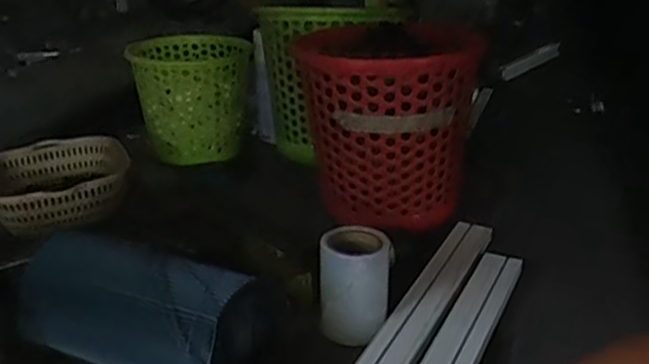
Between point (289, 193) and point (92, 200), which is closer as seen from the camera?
point (92, 200)

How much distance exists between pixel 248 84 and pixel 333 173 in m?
0.480

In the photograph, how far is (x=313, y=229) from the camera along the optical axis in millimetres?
1011

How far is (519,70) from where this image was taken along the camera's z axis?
5.964 ft

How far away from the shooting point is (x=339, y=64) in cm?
83.8

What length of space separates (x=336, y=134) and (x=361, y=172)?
0.193ft

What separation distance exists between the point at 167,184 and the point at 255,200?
0.494 feet

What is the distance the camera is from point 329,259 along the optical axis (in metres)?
0.706

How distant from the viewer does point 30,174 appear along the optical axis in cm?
109.5

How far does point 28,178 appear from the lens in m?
1.091

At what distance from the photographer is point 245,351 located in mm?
611

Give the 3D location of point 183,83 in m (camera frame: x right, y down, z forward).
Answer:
(-0.232, -0.163, 1.139)

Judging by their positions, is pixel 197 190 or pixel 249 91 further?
pixel 249 91

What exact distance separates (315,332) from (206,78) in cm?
55.7

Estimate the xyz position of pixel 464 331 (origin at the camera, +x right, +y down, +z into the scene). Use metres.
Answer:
(0.145, 0.155, 0.714)

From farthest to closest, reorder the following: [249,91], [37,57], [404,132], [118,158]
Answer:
[37,57], [249,91], [118,158], [404,132]

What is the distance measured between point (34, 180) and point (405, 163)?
59.9cm

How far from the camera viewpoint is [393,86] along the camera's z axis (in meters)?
0.832

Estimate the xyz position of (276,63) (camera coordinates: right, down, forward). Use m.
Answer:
(-0.080, -0.197, 1.147)

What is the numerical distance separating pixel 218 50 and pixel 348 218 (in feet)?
1.671

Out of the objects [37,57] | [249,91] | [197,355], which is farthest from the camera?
[37,57]

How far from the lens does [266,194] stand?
1158mm

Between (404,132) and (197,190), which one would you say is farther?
(197,190)
